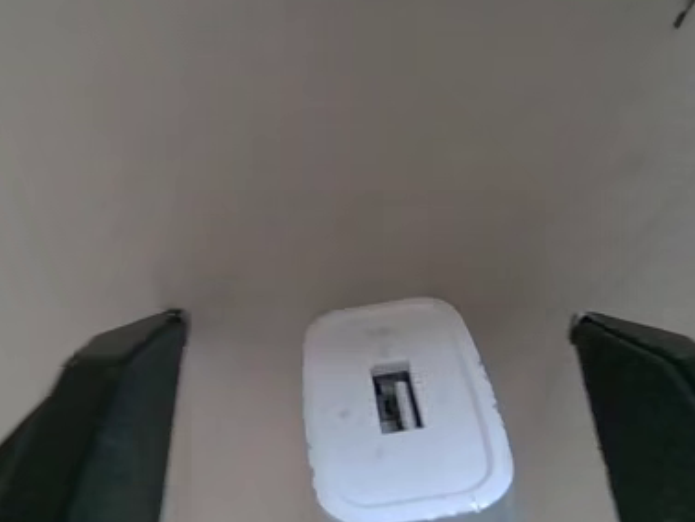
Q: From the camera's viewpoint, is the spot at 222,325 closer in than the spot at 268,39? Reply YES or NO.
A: NO
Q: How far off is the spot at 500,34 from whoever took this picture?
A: Roughly 89mm
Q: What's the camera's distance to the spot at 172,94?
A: Roughly 89mm
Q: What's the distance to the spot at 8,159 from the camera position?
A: Roughly 91mm
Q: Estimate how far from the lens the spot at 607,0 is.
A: Roughly 88mm
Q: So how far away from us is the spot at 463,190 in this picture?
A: Roughly 100mm
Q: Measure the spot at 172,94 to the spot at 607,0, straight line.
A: Roughly 53mm
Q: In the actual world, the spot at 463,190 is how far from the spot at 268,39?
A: Roughly 33mm
